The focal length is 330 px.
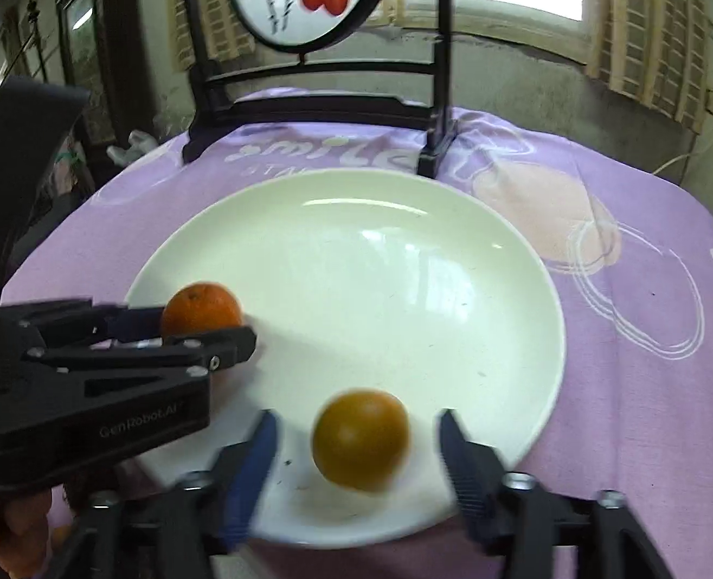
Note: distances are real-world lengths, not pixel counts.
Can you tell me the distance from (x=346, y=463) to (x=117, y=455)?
0.079m

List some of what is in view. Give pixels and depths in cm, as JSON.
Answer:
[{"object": "greenish-yellow citrus", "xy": [360, 439], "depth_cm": 11.0}, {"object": "black wooden stand", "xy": [314, 109], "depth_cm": 38.3}]

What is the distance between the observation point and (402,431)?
117 mm

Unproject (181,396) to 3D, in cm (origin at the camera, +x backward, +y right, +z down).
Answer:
(-8.2, -5.0, 2.9)

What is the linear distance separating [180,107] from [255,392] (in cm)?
154.3

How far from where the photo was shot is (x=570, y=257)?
0.725 ft

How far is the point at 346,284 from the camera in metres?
0.212

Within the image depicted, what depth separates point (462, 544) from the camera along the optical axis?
0.354 feet

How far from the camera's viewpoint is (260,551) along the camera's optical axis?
0.110 meters

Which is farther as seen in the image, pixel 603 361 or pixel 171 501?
pixel 603 361

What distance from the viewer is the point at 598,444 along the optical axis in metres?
0.128

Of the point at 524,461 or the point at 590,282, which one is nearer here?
the point at 524,461

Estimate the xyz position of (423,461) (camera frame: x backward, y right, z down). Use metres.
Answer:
(-0.128, 0.029, 0.074)

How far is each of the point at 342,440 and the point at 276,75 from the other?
0.429 m

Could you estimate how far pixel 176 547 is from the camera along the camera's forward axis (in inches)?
1.72

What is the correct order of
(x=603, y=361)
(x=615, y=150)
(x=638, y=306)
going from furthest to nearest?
(x=615, y=150)
(x=638, y=306)
(x=603, y=361)

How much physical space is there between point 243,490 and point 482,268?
0.187 meters

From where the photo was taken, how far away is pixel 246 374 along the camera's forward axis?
0.556 feet
